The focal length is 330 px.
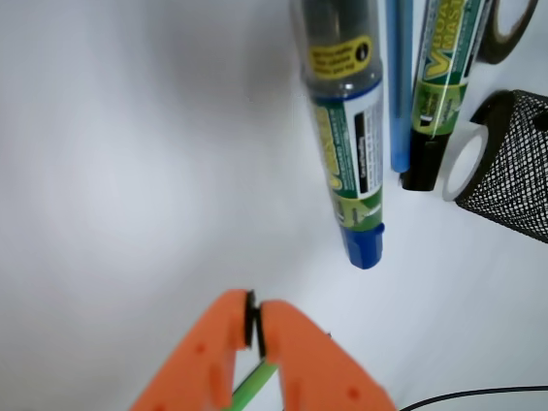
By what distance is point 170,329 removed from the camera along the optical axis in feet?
0.367

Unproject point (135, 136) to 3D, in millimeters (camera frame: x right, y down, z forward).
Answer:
(-32, -16, 77)

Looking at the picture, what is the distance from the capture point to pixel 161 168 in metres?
0.084

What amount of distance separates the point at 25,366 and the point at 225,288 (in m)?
0.060

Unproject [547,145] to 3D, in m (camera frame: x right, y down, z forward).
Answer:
(0.166, -0.036, 0.199)

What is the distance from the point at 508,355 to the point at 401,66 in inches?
24.89

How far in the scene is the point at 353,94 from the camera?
9.2 cm

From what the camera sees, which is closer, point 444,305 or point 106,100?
point 106,100

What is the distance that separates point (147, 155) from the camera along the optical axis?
81mm

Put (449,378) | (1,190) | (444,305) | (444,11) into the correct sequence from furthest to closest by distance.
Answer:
(449,378), (444,305), (444,11), (1,190)

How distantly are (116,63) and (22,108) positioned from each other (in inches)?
0.75

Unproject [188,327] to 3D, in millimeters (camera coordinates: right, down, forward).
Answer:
(-31, 44, 118)

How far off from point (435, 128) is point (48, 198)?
144mm

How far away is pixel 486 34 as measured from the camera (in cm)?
13.8

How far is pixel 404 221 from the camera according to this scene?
21.0 cm

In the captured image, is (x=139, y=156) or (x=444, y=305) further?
(x=444, y=305)

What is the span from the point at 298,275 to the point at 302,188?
4.8cm

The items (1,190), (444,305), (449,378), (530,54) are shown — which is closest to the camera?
(1,190)

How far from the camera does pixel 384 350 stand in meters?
0.320

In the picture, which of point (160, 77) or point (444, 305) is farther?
point (444, 305)

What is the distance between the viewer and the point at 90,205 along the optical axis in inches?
3.04

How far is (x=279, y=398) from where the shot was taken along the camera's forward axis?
206 mm

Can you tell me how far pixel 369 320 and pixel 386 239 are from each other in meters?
0.082
